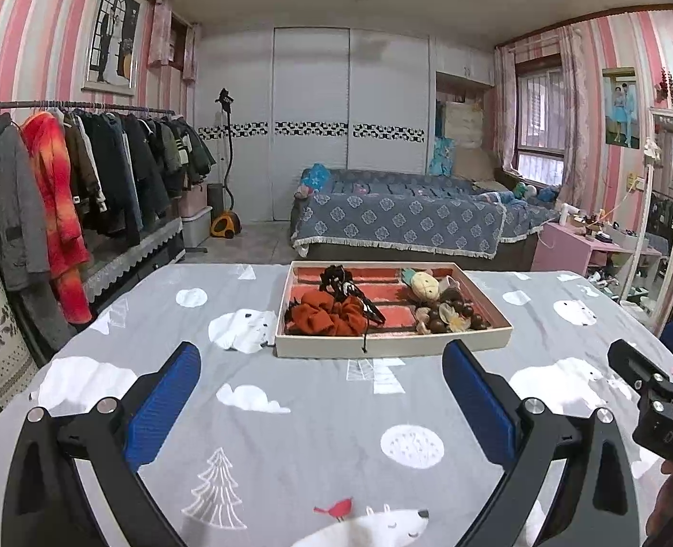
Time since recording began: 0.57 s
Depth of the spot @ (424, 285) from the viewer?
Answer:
475 mm
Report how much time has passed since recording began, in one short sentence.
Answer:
0.57 s have passed since recording began.
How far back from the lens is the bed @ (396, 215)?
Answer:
1661 mm
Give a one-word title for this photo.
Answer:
Bedroom
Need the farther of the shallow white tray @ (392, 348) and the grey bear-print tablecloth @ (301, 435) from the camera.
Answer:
the shallow white tray
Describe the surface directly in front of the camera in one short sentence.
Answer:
It is a flat surface covered with a grey cloth printed with white bears, clouds and trees.
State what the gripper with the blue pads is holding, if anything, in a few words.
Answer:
Nothing, it's empty.
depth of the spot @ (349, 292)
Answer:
452 mm
